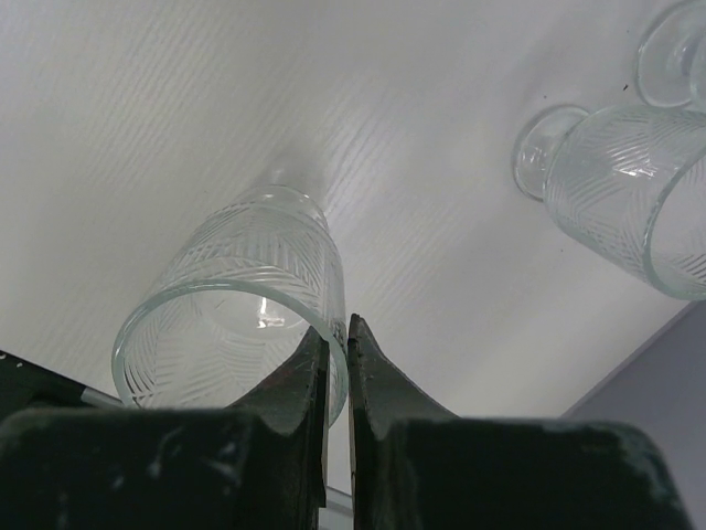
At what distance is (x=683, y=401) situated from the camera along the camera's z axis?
1.103 feet

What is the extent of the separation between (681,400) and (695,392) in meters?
0.01

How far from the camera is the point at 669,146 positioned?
0.15m

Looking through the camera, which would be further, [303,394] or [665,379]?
[665,379]

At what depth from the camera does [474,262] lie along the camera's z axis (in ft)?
0.90

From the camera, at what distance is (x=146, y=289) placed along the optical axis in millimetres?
252

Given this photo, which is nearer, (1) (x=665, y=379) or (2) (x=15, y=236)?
(2) (x=15, y=236)

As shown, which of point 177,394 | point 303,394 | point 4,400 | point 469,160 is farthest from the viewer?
point 4,400

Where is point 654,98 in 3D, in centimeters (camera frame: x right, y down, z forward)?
(17.3, -9.7, 24.5)

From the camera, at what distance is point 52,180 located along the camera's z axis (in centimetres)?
21.9

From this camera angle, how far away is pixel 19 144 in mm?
209

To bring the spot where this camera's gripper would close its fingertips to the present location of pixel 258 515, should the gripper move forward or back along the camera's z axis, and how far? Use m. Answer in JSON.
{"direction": "back", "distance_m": 0.115}

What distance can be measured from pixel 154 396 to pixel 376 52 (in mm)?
183

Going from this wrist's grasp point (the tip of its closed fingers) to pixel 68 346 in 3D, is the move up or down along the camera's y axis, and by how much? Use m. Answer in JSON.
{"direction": "down", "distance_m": 0.027}

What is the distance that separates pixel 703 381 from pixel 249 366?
35.7 cm

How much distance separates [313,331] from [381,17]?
0.539 feet

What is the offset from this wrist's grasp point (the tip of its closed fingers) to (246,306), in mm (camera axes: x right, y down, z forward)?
(-42, -4, 36)

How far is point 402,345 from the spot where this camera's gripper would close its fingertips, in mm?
156

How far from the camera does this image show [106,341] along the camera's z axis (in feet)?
0.86

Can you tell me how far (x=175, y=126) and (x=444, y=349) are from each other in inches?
8.59

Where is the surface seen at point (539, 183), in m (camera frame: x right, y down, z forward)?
(0.112, -0.051, 0.258)

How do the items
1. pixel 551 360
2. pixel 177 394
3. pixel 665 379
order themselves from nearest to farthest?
1. pixel 177 394
2. pixel 551 360
3. pixel 665 379

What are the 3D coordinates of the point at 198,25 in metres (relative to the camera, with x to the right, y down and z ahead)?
(-0.072, -0.112, 0.198)

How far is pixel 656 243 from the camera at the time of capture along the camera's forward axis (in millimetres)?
157

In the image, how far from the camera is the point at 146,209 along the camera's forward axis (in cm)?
23.2

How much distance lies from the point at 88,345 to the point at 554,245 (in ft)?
0.98

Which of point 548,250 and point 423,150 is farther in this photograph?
point 548,250
